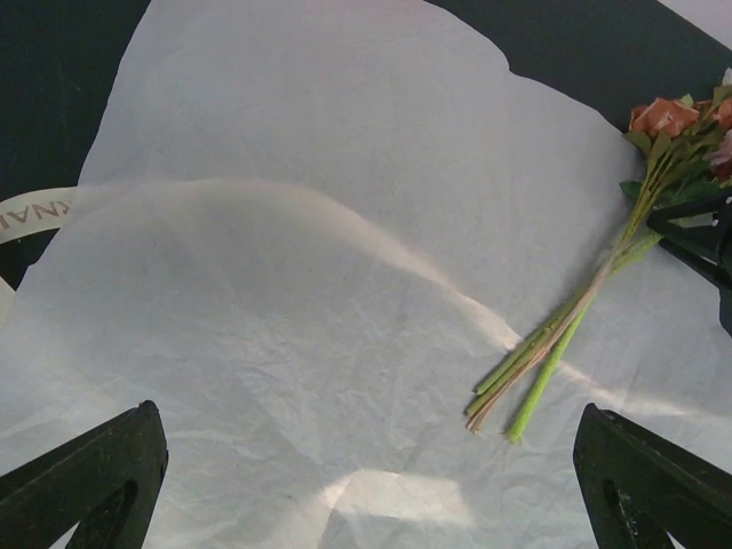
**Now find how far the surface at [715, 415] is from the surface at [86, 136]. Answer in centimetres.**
approximately 52.9 centimetres

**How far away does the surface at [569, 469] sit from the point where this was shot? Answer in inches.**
approximately 12.5 inches

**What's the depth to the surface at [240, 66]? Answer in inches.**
approximately 10.9 inches

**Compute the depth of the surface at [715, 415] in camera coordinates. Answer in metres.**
approximately 0.400 metres

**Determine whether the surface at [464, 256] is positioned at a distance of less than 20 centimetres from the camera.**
no

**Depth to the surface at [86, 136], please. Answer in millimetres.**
approximately 232 millimetres

